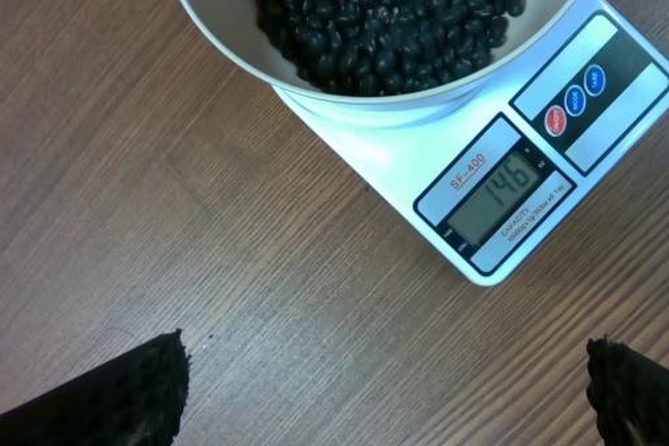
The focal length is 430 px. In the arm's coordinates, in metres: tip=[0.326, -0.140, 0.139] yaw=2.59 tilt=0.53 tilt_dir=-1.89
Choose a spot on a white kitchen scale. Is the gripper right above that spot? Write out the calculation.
White kitchen scale: at (486, 171)
Where the gripper would land: (432, 284)
Offset right in the picture ≈ 0.028 m
Offset up in the picture ≈ 0.061 m
Picture right, in the arm's axes = (cos(yaw), sin(yaw)) = (cos(2.59), sin(2.59)) = (-0.852, 0.524)
Picture up, in the arm's axes = (-sin(yaw), cos(yaw)) = (-0.524, -0.852)
Move = offset right × picture right + offset up × picture up = 0.028 × (-0.852, 0.524) + 0.061 × (-0.524, -0.852) = (-0.056, -0.037) m
Target = tip + move = (0.326, -0.140) + (-0.056, -0.037) = (0.270, -0.177) m
Distance to move = √((-0.056)² + (-0.037)²) = 0.067 m
Lined up (within 0.02 m)? 0.067 ≥ 0.02, so no
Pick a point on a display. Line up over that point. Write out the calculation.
Display: at (513, 179)
Where the gripper would land: (432, 284)
Offset right in the picture ≈ 0.043 m
Offset up in the picture ≈ 0.057 m
Picture right, in the arm's axes = (cos(yaw), sin(yaw)) = (cos(2.59), sin(2.59)) = (-0.852, 0.524)
Picture up, in the arm's axes = (-sin(yaw), cos(yaw)) = (-0.524, -0.852)
Move = offset right × picture right + offset up × picture up = 0.043 × (-0.852, 0.524) + 0.057 × (-0.524, -0.852) = (-0.067, -0.026) m
Target = tip + move = (0.326, -0.140) + (-0.067, -0.026) = (0.259, -0.166) m
Distance to move = √((-0.067)² + (-0.026)²) = 0.072 m
Lined up before moving (within 0.02 m)? 0.072 ≥ 0.02, so no
